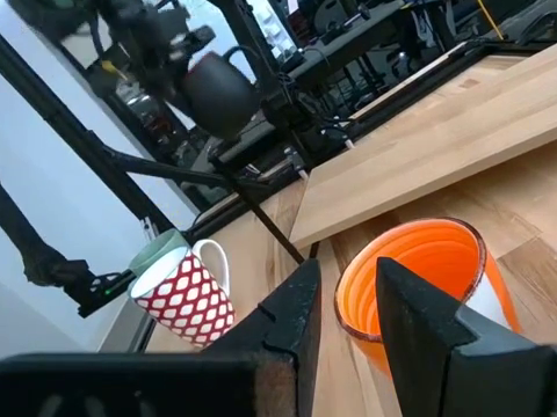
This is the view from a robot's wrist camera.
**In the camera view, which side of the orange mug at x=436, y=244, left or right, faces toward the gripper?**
left

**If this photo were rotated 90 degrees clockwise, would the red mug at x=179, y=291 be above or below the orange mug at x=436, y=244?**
above

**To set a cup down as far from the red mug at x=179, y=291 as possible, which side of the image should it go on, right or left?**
right

